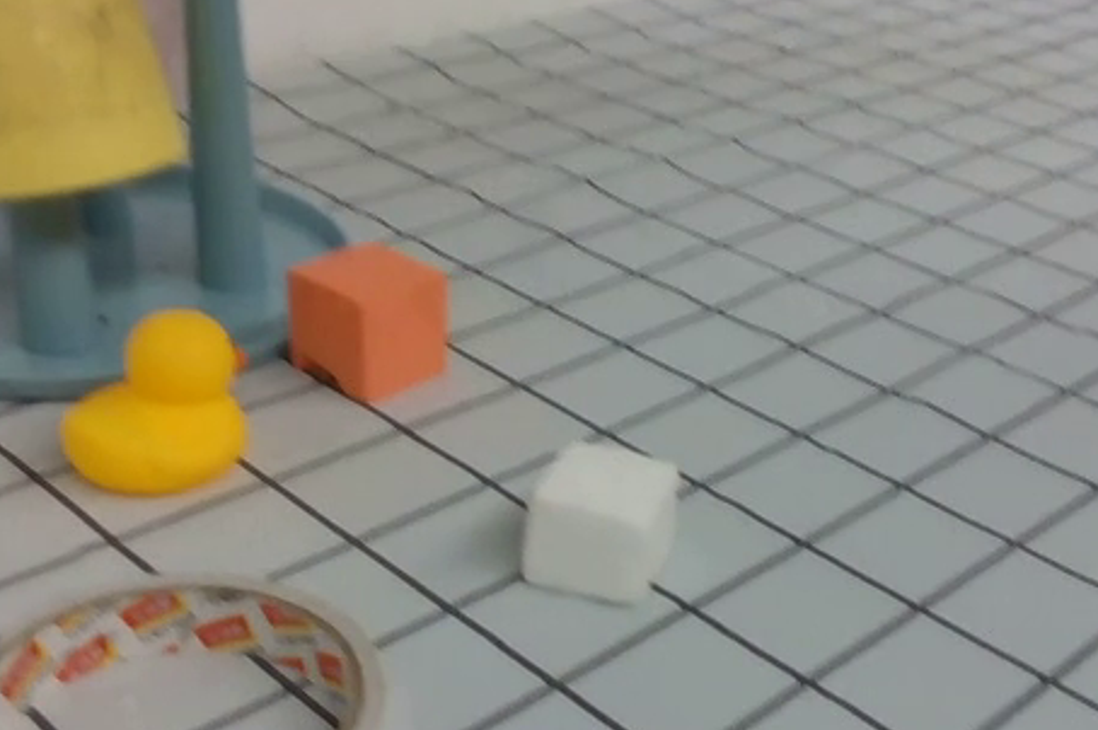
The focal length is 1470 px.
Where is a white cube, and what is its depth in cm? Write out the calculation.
Position in the image: (603, 508)
Edge pixels: (586, 593), (618, 447)
Apparent size = sqrt((618 - 586)**2 + (593 - 447)**2) = 149 px
Real size ~ 4.3 cm
Distance = focal length * real size / apparent size = 1470 * 4.3 / 149 = 42.4 cm
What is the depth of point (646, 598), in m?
0.404
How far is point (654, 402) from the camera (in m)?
0.503
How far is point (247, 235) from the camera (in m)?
0.543
